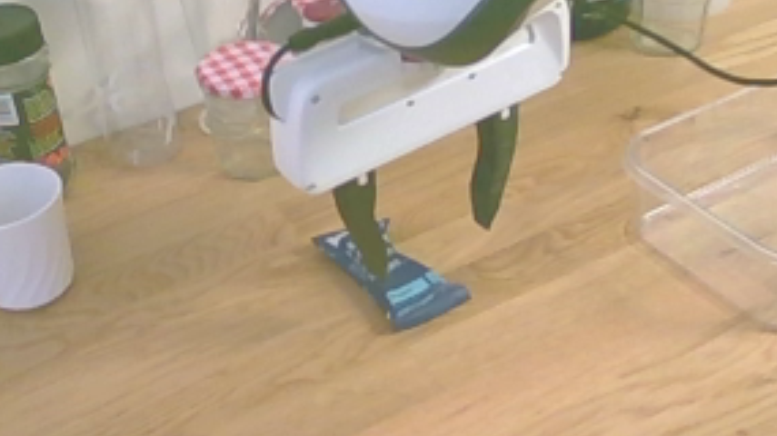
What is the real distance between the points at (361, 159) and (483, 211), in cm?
13.6
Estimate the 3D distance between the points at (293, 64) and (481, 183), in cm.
18.9
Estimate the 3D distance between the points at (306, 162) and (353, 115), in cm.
3.8
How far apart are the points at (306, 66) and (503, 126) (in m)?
0.160
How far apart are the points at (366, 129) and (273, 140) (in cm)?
5.4
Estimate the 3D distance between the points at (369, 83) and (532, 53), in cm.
12.0
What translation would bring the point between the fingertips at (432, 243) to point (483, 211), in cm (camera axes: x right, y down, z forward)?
3.5, -2.2, 0.1
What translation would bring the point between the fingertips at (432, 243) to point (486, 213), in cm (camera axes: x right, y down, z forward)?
3.7, -2.0, -0.1
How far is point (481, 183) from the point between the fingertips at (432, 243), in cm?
5.3
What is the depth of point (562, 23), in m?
0.650
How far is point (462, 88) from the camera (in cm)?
64.3
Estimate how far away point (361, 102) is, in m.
0.611
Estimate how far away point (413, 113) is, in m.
0.632
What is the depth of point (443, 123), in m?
0.649
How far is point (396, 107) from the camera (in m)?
0.624
